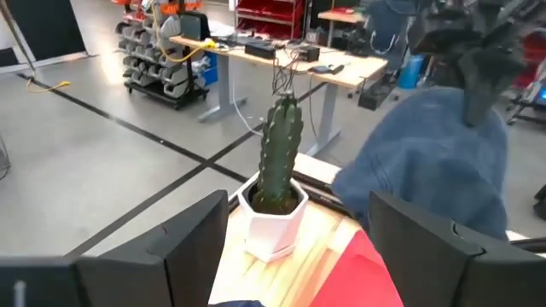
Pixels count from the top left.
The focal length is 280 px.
**Estimate how far from the lens the spot at pixel <192, 53> is. Measure in centimetres. Round it. Spell it out.**
two hundred forty-seven centimetres

**In terms of distance to the camera, which is greater: the spot at pixel <183, 286> or the spot at pixel <476, 216>?**
the spot at pixel <476, 216>

**I'd like the distance from the camera to the spot at pixel <101, 31>. Measure in centimetres. Round it. Spell it out.**
four hundred seventy-three centimetres

**So how far is the spot at pixel <101, 31> from the spot at pixel <183, 286> (centimetres)? Round it. Spell it out.**
five hundred ninety-five centimetres

**Please tell me whether the spot at pixel <256, 51> or the spot at pixel <449, 120> is farther from the camera.**
the spot at pixel <256, 51>

**How far from the camera would you say the spot at pixel <237, 162> is (centimetres)? Round it. Spell it out.**
two hundred thirty-six centimetres

